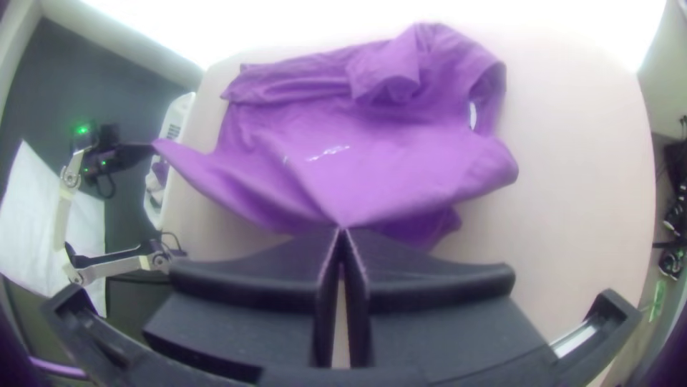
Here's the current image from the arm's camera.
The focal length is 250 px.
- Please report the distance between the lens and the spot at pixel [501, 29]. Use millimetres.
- Its depth is about 284mm.
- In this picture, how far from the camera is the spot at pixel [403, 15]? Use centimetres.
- Roughly 38.6cm.
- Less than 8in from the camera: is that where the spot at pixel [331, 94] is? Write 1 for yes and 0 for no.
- 0
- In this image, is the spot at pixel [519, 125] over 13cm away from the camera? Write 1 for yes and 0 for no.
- 1
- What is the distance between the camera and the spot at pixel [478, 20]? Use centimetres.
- The depth is 30.7cm.
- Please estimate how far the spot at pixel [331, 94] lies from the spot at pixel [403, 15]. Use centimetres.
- That's roughly 20.6cm.
